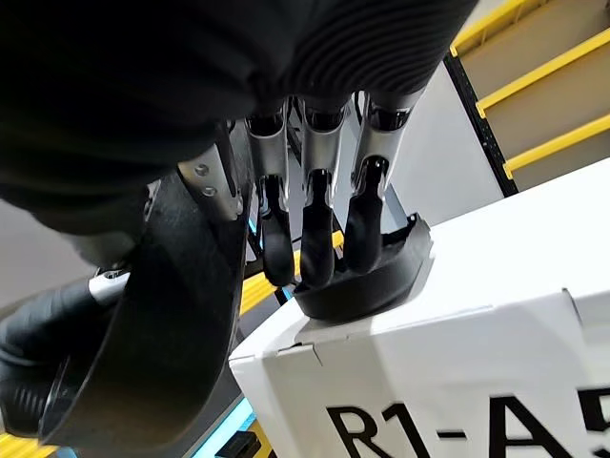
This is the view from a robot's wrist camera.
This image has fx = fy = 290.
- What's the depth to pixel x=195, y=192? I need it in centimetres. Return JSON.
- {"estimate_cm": 10.2}
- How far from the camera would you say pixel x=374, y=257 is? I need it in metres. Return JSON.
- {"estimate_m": 0.134}
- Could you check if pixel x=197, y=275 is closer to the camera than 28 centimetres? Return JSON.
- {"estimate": true}
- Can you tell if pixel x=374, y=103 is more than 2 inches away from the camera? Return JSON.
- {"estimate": true}
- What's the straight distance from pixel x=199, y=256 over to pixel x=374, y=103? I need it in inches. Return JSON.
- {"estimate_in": 3.6}
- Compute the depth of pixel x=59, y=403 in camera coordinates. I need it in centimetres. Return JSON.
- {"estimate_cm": 14.3}
